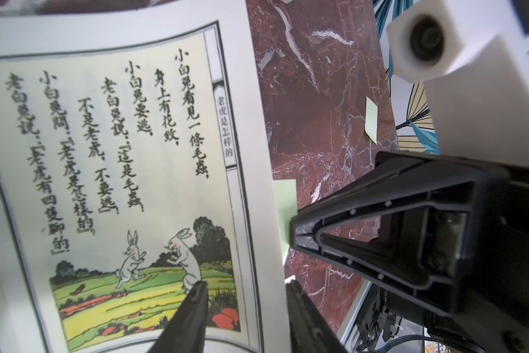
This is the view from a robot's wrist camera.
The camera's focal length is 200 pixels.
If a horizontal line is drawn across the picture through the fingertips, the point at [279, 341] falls below it.
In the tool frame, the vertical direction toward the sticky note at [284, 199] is up.
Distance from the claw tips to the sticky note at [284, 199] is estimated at 0.049 m.
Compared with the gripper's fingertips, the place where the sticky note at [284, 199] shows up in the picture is higher.
